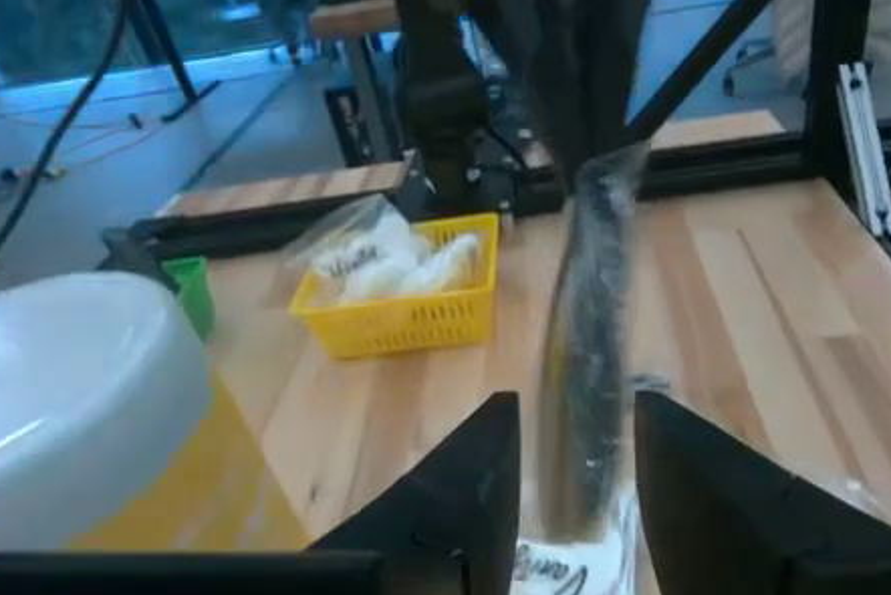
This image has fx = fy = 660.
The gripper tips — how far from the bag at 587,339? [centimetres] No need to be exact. 3
